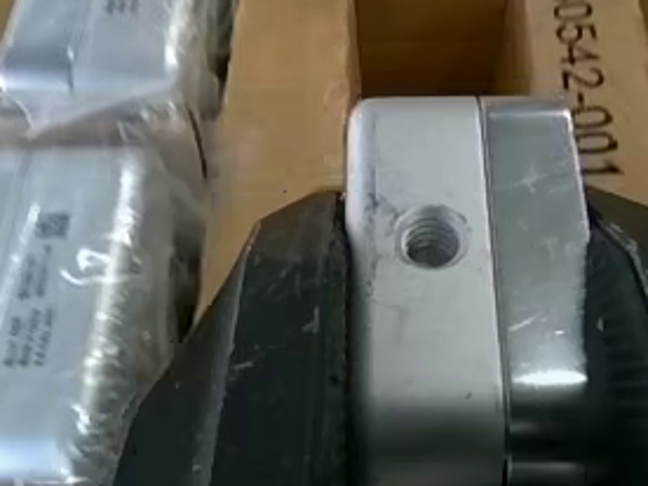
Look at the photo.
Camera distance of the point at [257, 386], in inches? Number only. 2.6
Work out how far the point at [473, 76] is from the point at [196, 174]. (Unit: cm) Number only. 6.5
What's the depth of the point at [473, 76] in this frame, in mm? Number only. 163
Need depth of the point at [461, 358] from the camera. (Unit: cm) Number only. 7.7
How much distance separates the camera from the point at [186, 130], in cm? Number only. 11.8
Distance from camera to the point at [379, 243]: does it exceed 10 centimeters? no
